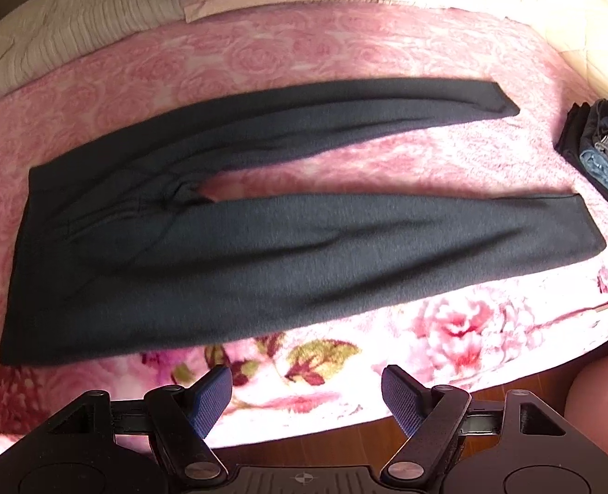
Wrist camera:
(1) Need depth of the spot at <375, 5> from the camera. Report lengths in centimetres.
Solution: 68.2 centimetres or so.
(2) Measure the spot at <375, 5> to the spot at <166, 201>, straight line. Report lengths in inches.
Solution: ~27.4 inches
